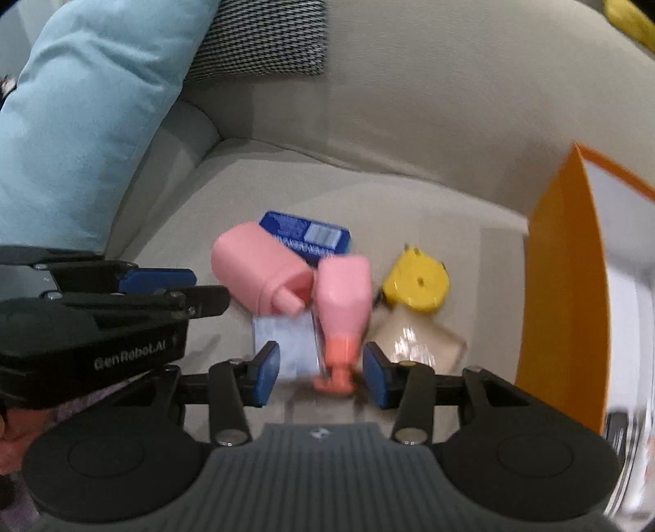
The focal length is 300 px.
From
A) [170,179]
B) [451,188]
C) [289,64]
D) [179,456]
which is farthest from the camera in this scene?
[170,179]

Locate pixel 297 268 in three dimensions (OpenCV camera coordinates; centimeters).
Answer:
(-2.3, -0.6, 21.8)

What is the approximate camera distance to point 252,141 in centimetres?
42.2

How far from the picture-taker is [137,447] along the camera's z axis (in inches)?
1.84

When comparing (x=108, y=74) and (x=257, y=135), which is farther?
(x=257, y=135)

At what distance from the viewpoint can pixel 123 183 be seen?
9.86 inches

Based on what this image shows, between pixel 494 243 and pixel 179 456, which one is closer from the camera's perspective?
pixel 179 456

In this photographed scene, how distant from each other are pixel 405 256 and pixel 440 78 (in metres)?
0.20

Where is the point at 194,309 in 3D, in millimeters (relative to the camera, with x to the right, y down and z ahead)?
(-76, 18, 158)

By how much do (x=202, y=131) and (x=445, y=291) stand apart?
0.44 meters

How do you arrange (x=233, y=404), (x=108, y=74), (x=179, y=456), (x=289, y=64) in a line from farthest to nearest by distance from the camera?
(x=289, y=64)
(x=108, y=74)
(x=233, y=404)
(x=179, y=456)

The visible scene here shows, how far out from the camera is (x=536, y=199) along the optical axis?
0.29 metres

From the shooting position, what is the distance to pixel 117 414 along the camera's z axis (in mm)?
55

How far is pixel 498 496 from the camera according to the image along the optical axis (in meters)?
0.04

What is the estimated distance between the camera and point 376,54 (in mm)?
271

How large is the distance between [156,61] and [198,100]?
0.709 ft

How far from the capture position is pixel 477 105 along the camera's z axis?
26.3 cm

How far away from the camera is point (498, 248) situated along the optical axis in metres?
0.27

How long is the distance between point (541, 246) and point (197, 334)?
1.046 ft

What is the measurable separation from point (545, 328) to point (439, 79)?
267 millimetres

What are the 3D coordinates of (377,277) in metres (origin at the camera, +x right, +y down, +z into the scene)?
(0.042, 0.001, 0.267)

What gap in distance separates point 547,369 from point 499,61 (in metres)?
0.29
